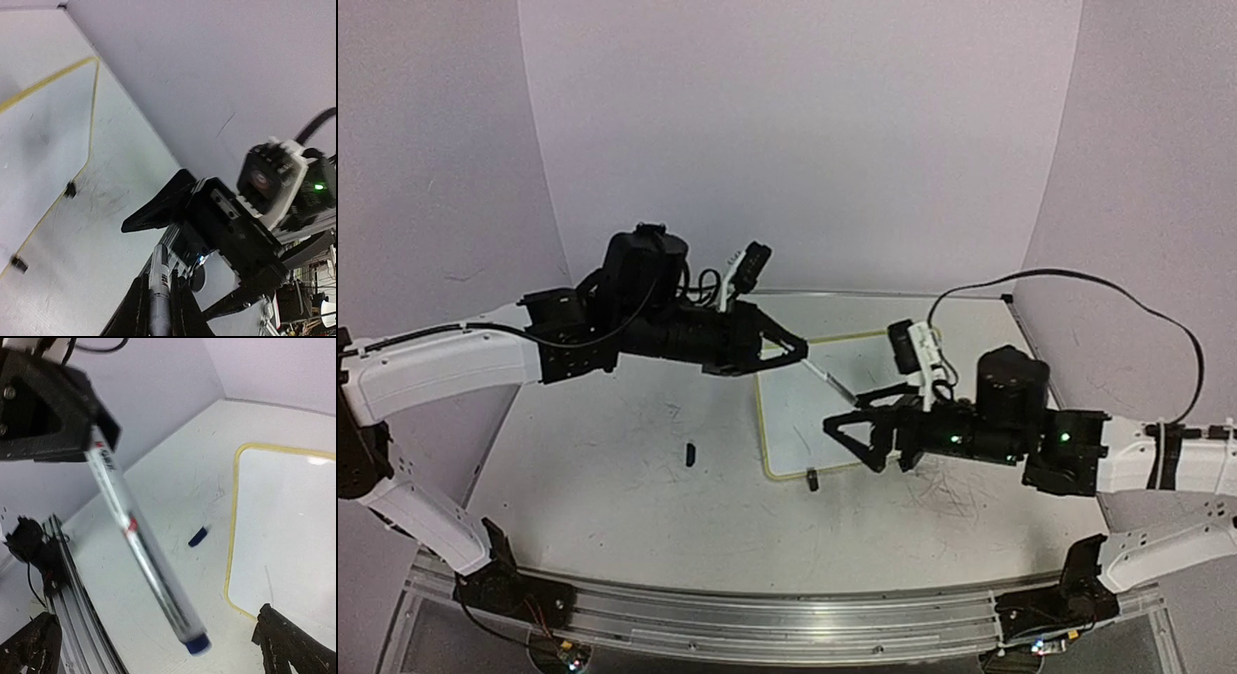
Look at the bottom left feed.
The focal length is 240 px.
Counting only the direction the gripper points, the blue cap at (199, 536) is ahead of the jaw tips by 11.7 inches.
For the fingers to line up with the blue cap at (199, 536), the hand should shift 2.9 inches to the right.
